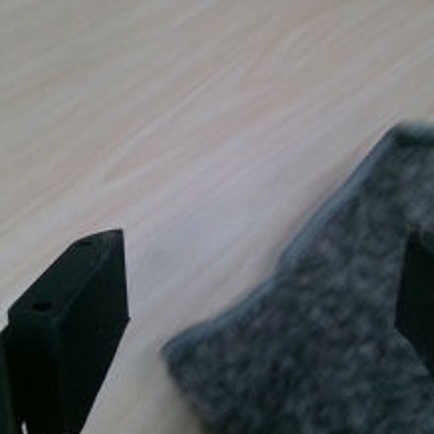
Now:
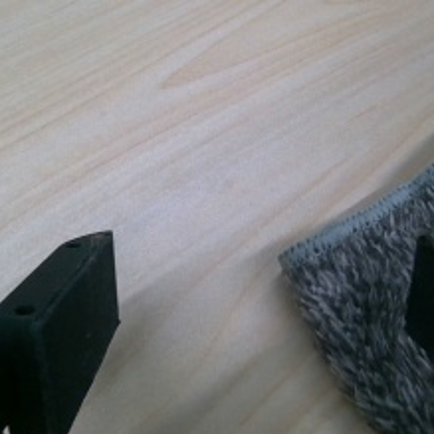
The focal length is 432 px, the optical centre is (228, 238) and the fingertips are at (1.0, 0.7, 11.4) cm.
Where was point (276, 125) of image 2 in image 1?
[193, 204]
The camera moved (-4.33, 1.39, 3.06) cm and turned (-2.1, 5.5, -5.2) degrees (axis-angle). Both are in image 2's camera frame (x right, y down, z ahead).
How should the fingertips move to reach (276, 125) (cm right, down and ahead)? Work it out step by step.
Same point in image 1: (193, 204)
Lens distortion: small
With the camera's turn undone = (193, 204) rotated by (2.1, -5.5, 5.2) degrees = (155, 183)
Shift in x = 155 − 276 = -121 px
Pixels from centre = 155 − 228 = -73 px
Depth = (focal length × move right − pixels from centre × move ahead) ÷ shift = (432 × (-4.33) − (-73) × 3.06) ÷ (-121) = (-1870.56 − (-223.38)) ÷ (-121) = -1647.18 ÷ (-121) = 13.6 cm
Right of the camera = (x − centre x) × depth ÷ focal length = (276 − 228) × 13.6 ÷ 432 = 1.5 cm
Down from the camera = (y − centre y) × depth ÷ focal length = (125 − 238) × 13.6 ÷ 432 = -3.6 cm
From the fingertips = (right, down, depth) − fingertips = (1.5, -3.6, 13.6) − (1.0, 0.7, 11.4) = (0.5, -4.3, 2.2) cm
Would the fingertips close on that exact spot? no
